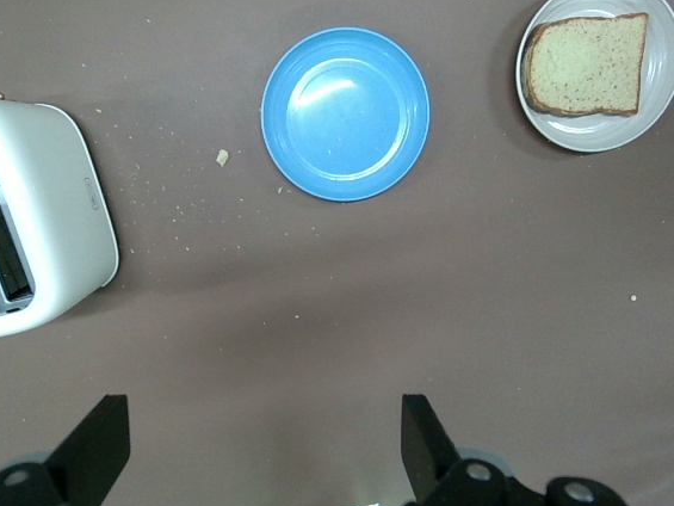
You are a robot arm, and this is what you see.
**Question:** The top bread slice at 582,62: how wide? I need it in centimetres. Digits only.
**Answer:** 13.7

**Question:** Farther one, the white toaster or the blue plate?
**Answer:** blue plate

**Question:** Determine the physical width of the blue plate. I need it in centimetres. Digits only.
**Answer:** 19.8

